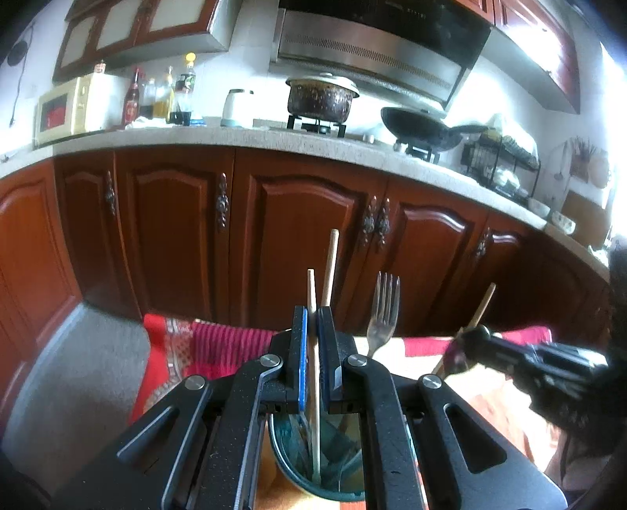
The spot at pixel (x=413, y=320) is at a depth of 33.2 in.
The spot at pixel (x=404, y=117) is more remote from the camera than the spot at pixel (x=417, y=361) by 14.9 in.
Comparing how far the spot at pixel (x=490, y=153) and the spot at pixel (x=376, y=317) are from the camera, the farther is the spot at pixel (x=490, y=153).
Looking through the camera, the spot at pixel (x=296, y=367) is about 3.0 in away.
